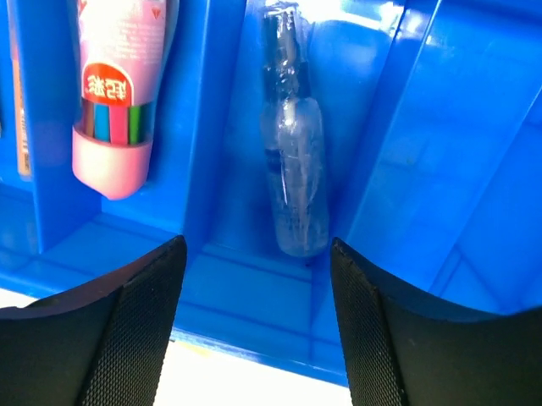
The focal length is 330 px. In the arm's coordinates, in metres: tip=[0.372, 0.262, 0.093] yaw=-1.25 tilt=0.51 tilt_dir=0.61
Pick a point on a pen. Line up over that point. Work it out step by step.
Pen: at (294, 169)
Going straight down, the gripper lands at: (273, 205)
Offset right in the picture ~ 0.011 m
Offset up in the picture ~ 0.023 m
Picture right, in the arm's axes = (cos(yaw), sin(yaw)) = (cos(-1.25), sin(-1.25)) = (0.315, -0.949)
Picture up, in the arm's axes = (-sin(yaw), cos(yaw)) = (0.949, 0.315)
Move = offset right * picture right + offset up * picture up = 0.011 * (0.315, -0.949) + 0.023 * (0.949, 0.315) = (0.025, -0.003) m
New position = tip + move = (0.372, 0.262) + (0.025, -0.003) = (0.397, 0.259) m
Distance to move = sqrt(0.025**2 + (-0.003)**2) = 0.025 m
Lined up to begin with (within 0.02 m)? 0.025 >= 0.02, so no
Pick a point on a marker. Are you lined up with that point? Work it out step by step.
Marker: at (114, 94)
Going straight down, the gripper lands at: (273, 205)
Offset right in the picture ~ -0.077 m
Offset up in the picture ~ 0.061 m
Picture right, in the arm's axes = (cos(yaw), sin(yaw)) = (cos(-1.25), sin(-1.25)) = (0.315, -0.949)
Picture up, in the arm's axes = (-sin(yaw), cos(yaw)) = (0.949, 0.315)
Move = offset right * picture right + offset up * picture up = -0.077 * (0.315, -0.949) + 0.061 * (0.949, 0.315) = (0.034, 0.092) m
New position = tip + move = (0.372, 0.262) + (0.034, 0.092) = (0.406, 0.354) m
Distance to move = sqrt(0.034**2 + 0.092**2) = 0.098 m
Lined up (within 0.02 m)? 0.098 >= 0.02, so no
